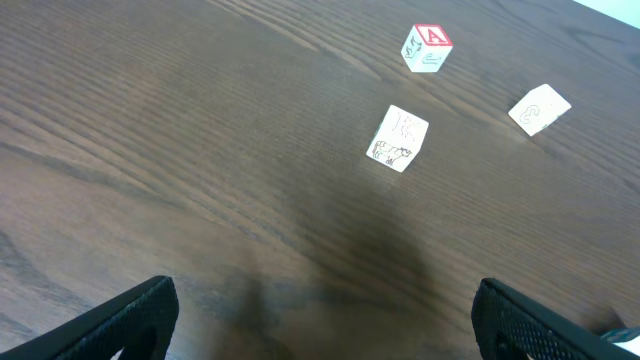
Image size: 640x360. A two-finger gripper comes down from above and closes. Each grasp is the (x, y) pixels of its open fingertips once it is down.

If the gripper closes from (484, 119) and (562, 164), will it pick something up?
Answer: No

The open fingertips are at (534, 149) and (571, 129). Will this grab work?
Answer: No

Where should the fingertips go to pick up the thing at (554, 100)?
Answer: [[495, 94], [567, 137]]

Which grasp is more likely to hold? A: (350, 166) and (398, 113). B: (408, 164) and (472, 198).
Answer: A

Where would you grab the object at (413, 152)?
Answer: [[359, 131], [423, 162]]

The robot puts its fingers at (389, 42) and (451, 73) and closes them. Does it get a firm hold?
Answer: Yes

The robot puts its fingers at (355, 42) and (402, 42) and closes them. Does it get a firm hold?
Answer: No

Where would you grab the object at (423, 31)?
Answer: [[400, 33], [441, 82]]

